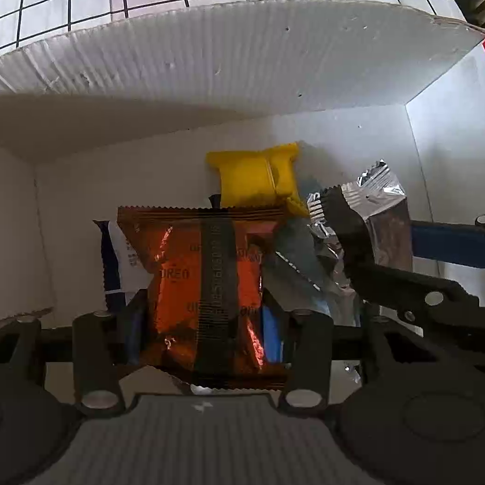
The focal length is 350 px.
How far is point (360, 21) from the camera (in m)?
0.12
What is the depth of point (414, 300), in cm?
10.5
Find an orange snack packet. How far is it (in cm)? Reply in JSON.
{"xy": [206, 286], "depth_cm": 12.5}
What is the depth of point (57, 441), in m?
0.05
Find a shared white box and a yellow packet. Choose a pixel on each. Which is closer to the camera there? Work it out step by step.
Shared white box: pixel (188, 59), depth: about 14.3 cm
Yellow packet: pixel (257, 179), depth: about 18.6 cm
Depths: 14.3 < 18.6
Answer: shared white box
